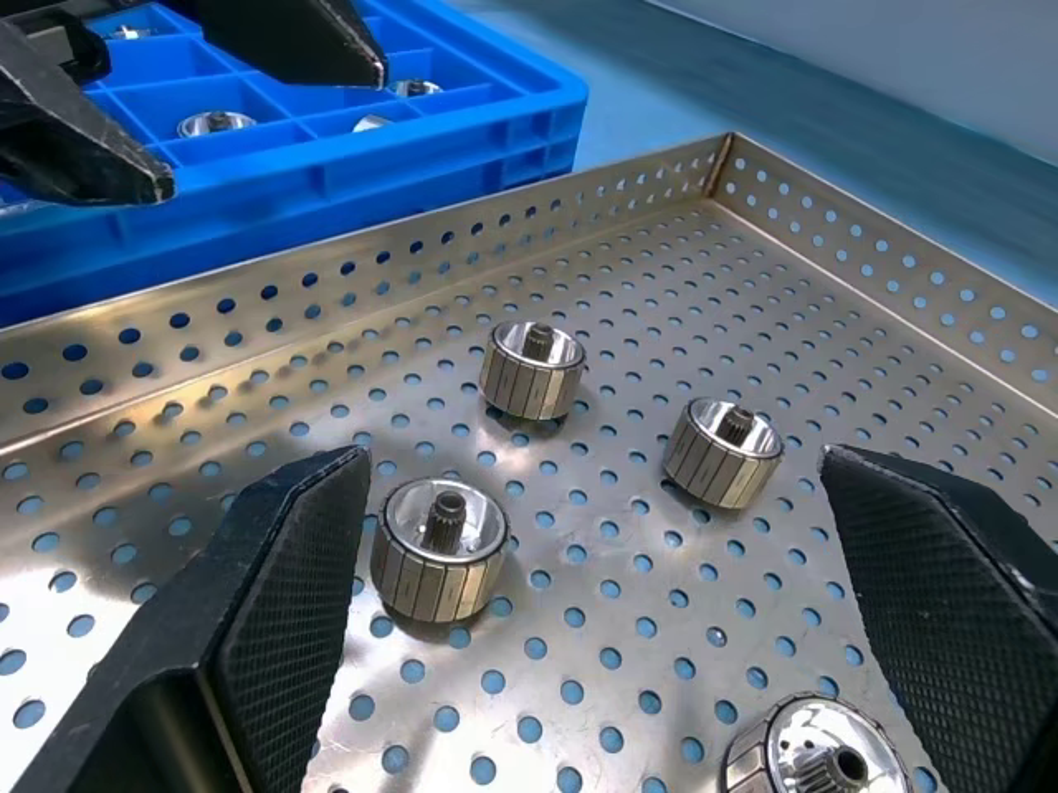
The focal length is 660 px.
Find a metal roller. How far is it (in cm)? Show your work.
Position in the image: (724, 450)
Edge pixels: (673, 429), (768, 476)
Span in pixels = √((768 - 673)² + (476 - 429)²) = 106 px
Actual span ≈ 3.3 cm
Distance from the camera = focal length × actual span / span in pixels = 660 × 3.3 / 106 = 20.5 cm
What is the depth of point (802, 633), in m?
0.196
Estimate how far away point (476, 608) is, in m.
0.179
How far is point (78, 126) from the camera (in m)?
0.099
